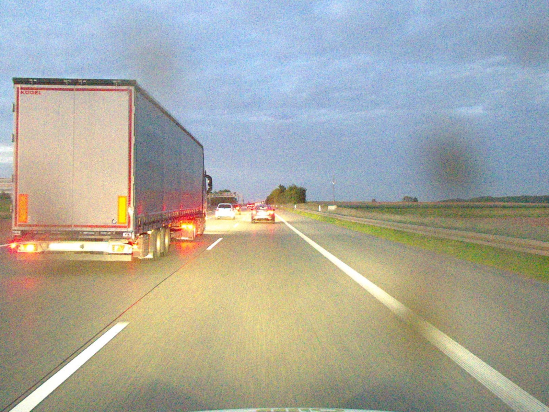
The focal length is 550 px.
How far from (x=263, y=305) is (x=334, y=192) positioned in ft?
199

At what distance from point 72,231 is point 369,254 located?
978cm

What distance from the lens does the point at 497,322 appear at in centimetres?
734

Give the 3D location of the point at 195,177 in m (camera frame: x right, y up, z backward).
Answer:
(-3.16, 1.07, -21.99)

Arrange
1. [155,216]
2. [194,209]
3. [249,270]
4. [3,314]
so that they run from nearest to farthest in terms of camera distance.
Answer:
[3,314]
[249,270]
[155,216]
[194,209]

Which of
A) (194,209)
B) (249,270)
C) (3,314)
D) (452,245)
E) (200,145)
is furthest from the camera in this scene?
(200,145)

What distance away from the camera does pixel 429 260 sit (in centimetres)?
1574

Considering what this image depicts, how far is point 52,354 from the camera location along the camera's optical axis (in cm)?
563

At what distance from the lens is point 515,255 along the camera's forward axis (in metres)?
13.6

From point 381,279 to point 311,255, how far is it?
5438 millimetres

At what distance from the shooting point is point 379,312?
7.94m

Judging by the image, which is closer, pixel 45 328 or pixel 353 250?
pixel 45 328

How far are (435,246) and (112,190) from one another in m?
12.8

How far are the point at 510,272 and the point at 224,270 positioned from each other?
6.64 m

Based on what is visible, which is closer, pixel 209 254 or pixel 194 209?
pixel 209 254

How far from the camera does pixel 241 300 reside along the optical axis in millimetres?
8927

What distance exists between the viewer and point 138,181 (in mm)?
11969

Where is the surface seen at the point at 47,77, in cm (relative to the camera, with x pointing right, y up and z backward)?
(-418, 226, -1017)

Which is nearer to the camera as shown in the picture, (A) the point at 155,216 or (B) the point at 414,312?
(B) the point at 414,312

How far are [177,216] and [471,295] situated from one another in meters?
10.2

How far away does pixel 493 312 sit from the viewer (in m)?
8.07

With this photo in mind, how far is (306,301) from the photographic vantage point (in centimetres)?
889

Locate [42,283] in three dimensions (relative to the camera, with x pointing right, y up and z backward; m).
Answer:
(-4.37, -1.39, -10.38)
